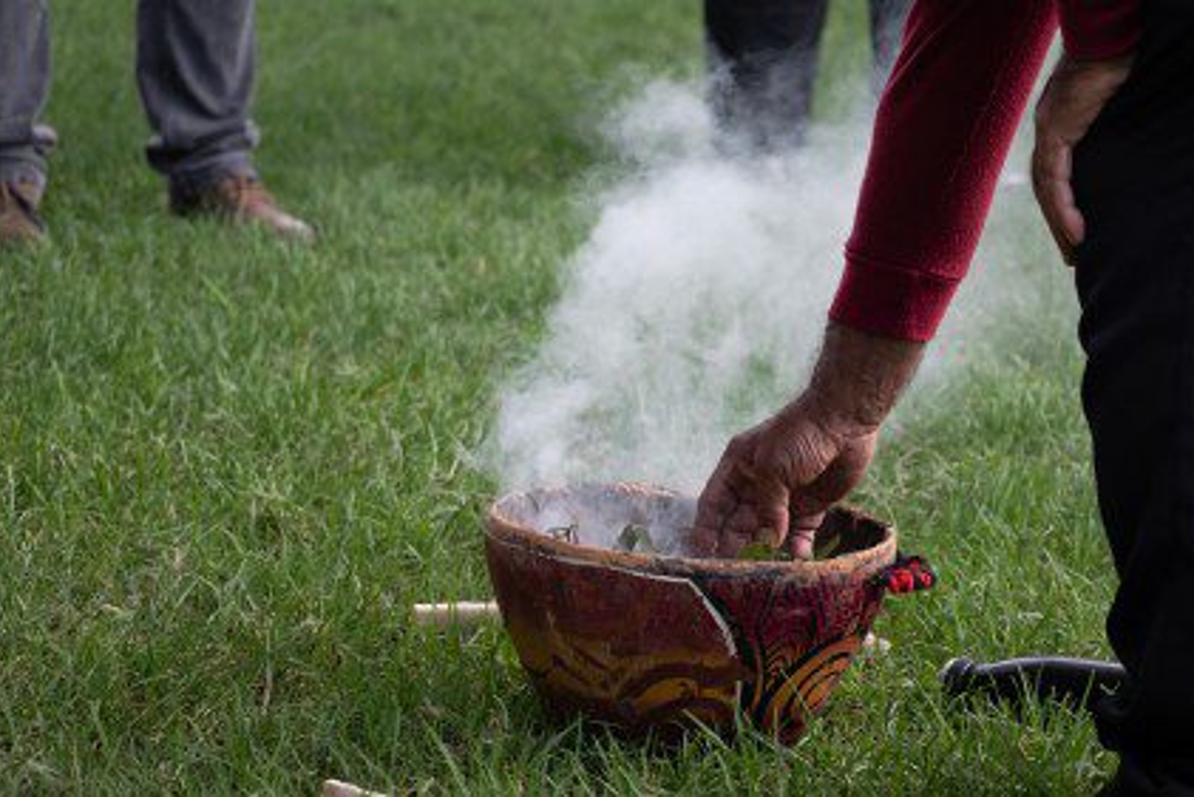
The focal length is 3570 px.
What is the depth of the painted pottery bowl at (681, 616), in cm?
291.6
